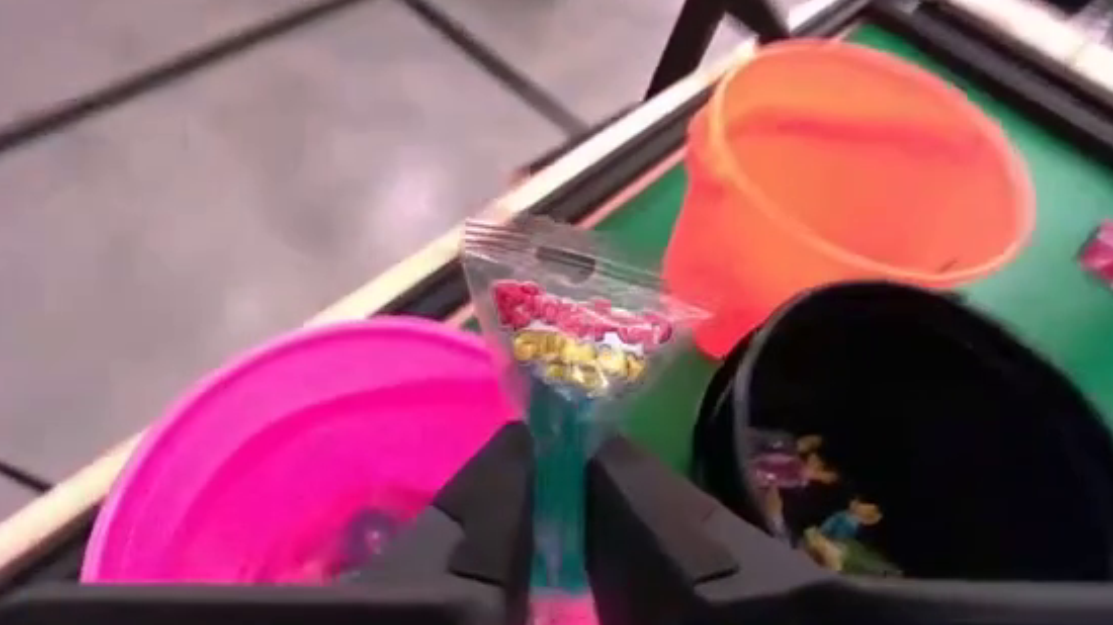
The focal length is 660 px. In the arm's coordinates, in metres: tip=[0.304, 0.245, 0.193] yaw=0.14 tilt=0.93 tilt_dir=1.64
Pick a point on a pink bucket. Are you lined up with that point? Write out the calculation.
Pink bucket: pixel (306, 448)
Spot straight below the gripper: (562, 455)
Gap right in the picture ≈ -0.072 m
Gap up in the picture ≈ 0.060 m
Picture right, in the arm's axes = (cos(yaw), sin(yaw)) = (cos(0.14), sin(0.14)) = (0.990, 0.140)
Picture up, in the arm's axes = (-sin(yaw), cos(yaw)) = (-0.140, 0.990)
Move = gap right · picture right + gap up · picture up = -0.072 · (0.990, 0.140) + 0.060 · (-0.140, 0.990) = (-0.080, 0.049) m
Target = tip + move = (0.304, 0.245) + (-0.080, 0.049) = (0.224, 0.294) m
Length of the move = √((-0.080)² + 0.049²) = 0.094 m
Lined up (within 0.02 m)? 0.094 ≥ 0.02, so no
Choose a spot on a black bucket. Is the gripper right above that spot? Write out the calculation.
Black bucket: pixel (903, 458)
Spot straight below the gripper: (562, 455)
Gap right in the picture ≈ 0.190 m
Gap up in the picture ≈ 0.075 m
Picture right, in the arm's axes = (cos(yaw), sin(yaw)) = (cos(0.14), sin(0.14)) = (0.990, 0.140)
Picture up, in the arm's axes = (-sin(yaw), cos(yaw)) = (-0.140, 0.990)
Move = gap right · picture right + gap up · picture up = 0.190 · (0.990, 0.140) + 0.075 · (-0.140, 0.990) = (0.178, 0.101) m
Target = tip + move = (0.304, 0.245) + (0.178, 0.101) = (0.482, 0.346) m
Length of the move = √(0.178² + 0.101²) = 0.205 m
Lined up (within 0.02 m)? 0.205 ≥ 0.02, so no
